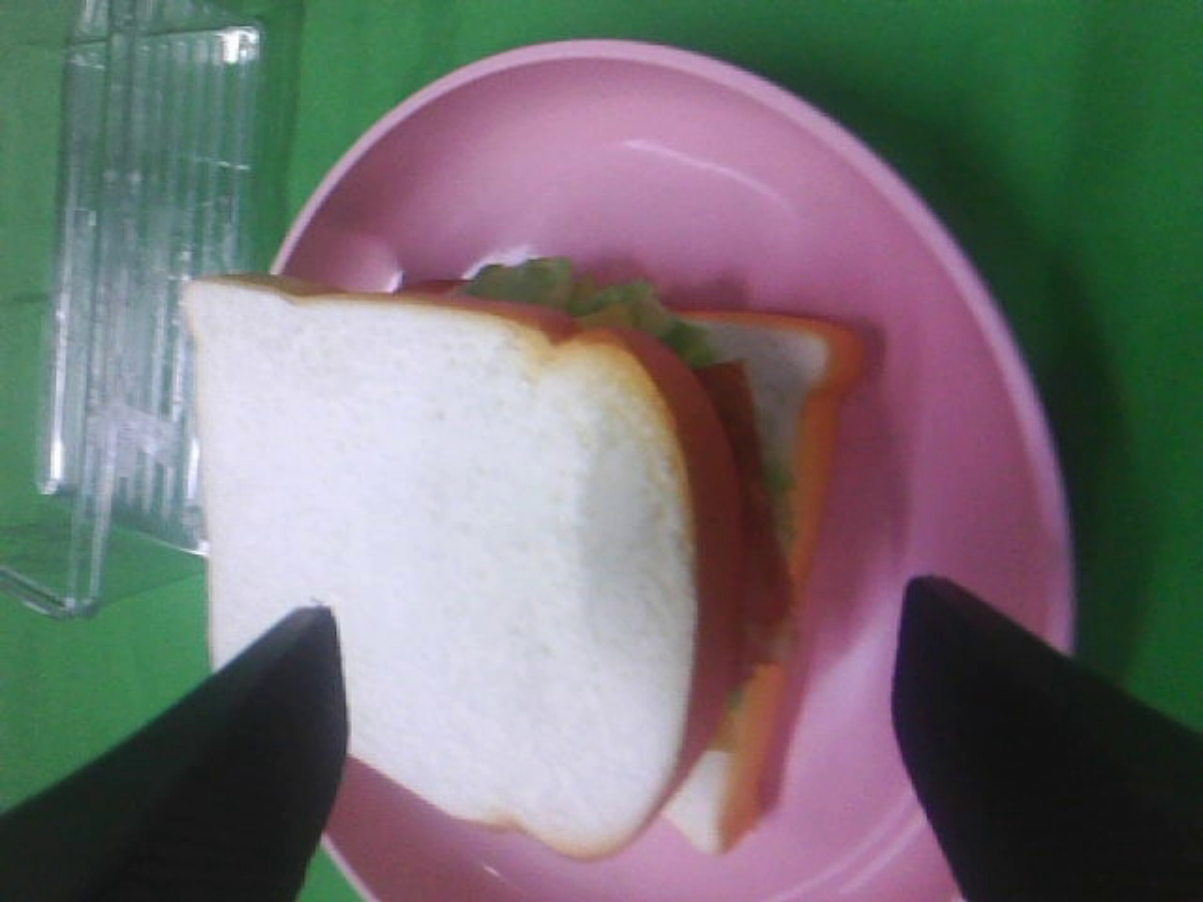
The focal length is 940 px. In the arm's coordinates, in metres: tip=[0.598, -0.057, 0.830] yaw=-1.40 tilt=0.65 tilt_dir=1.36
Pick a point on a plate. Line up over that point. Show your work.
Plate: at (653, 160)
Going straight down, the gripper lands at: (781, 557)
Gap right in the picture ≈ -0.046 m
Gap up in the picture ≈ 0.075 m
Picture right, in the arm's axes = (cos(yaw), sin(yaw)) = (cos(-1.40), sin(-1.40)) = (0.170, -0.985)
Picture up, in the arm's axes = (-sin(yaw), cos(yaw)) = (0.985, 0.170)
Move = gap right * picture right + gap up * picture up = -0.046 * (0.170, -0.985) + 0.075 * (0.985, 0.170) = (0.066, 0.058) m
New position = tip + move = (0.598, -0.057) + (0.066, 0.058) = (0.664, 0.001) m
Length of the move = sqrt(0.066^2 + 0.058^2) = 0.088 m
Lined up to begin with (within 0.02 m)? 0.088 >= 0.02, so no
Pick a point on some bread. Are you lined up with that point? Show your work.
Bread: at (495, 480)
Going straight down, the gripper lands at: (781, 557)
Gap right in the picture ≈ -0.047 m
Gap up in the picture ≈ 0.012 m
Picture right, in the arm's axes = (cos(yaw), sin(yaw)) = (cos(-1.40), sin(-1.40)) = (0.170, -0.985)
Picture up, in the arm's axes = (-sin(yaw), cos(yaw)) = (0.985, 0.170)
Move = gap right * picture right + gap up * picture up = -0.047 * (0.170, -0.985) + 0.012 * (0.985, 0.170) = (0.004, 0.048) m
New position = tip + move = (0.598, -0.057) + (0.004, 0.048) = (0.602, -0.009) m
Length of the move = sqrt(0.004^2 + 0.048^2) = 0.048 m
Lined up (within 0.02 m)? 0.048 >= 0.02, so no
